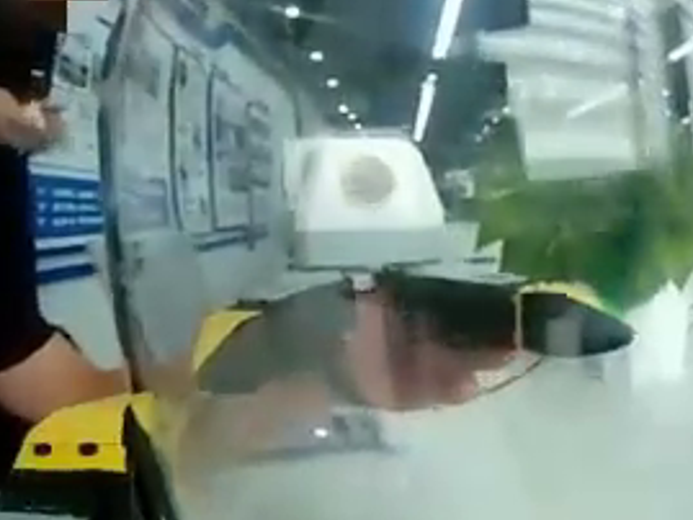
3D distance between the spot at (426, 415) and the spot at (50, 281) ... 229.3 centimeters.
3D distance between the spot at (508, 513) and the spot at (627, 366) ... 2.9 centimeters.
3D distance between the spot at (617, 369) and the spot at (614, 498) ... 2.1 centimeters.
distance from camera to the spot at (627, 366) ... 7.3 centimeters.
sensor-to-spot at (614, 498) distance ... 7.1 centimeters.
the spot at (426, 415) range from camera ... 7.7 centimeters.
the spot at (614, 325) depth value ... 7.4 centimeters.
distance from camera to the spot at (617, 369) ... 7.3 centimeters.
